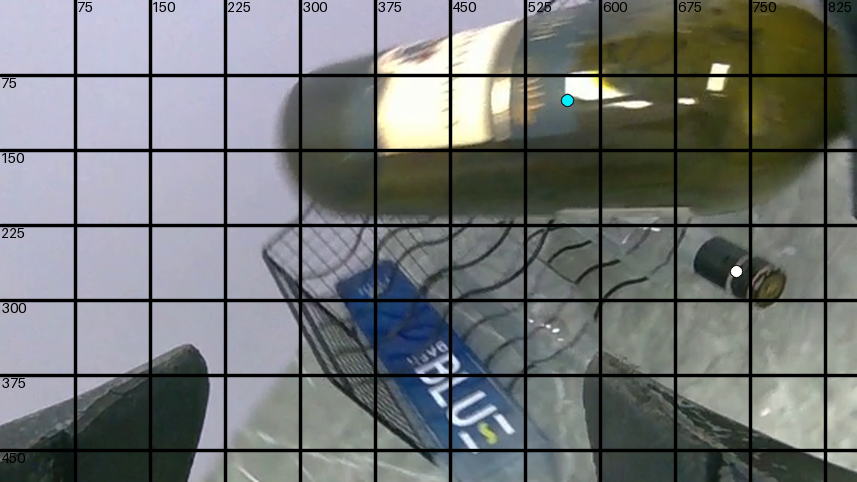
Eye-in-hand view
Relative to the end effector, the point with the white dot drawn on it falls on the right.
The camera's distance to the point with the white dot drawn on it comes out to 15.6in.
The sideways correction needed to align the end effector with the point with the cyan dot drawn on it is 2.0in right.
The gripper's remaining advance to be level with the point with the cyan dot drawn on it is 3.6in.
